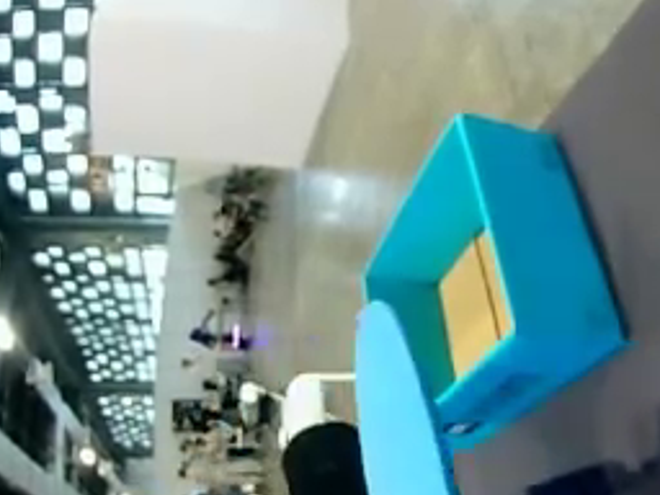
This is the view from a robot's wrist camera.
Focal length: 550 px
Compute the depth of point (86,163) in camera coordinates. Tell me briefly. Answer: Point (86,163) lies at roughly 7.15 m from the camera.
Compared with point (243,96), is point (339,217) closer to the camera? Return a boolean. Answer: true
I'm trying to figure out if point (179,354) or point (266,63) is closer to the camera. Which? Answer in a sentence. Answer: Between point (179,354) and point (266,63), the one closer to the camera is point (266,63).
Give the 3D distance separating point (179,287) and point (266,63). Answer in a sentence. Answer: The direct distance between point (179,287) and point (266,63) works out to 3.61 m.
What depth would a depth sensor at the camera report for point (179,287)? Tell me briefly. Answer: Point (179,287) lies at roughly 7.85 m from the camera.
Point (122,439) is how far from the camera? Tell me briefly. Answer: The depth at point (122,439) is 7.78 m.
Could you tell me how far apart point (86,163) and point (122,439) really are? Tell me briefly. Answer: The Euclidean distance from point (86,163) to point (122,439) measures 4.10 m.
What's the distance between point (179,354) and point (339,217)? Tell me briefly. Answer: Straight-line distance, point (179,354) to point (339,217): 3.98 m.
